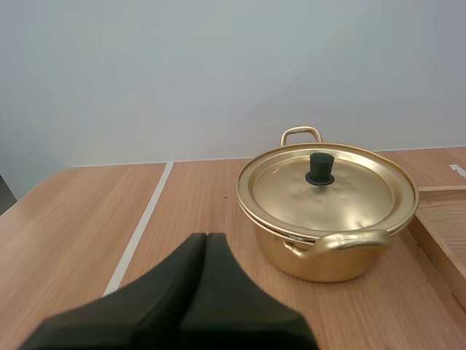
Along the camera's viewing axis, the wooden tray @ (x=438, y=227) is 30.5 centimeters out.
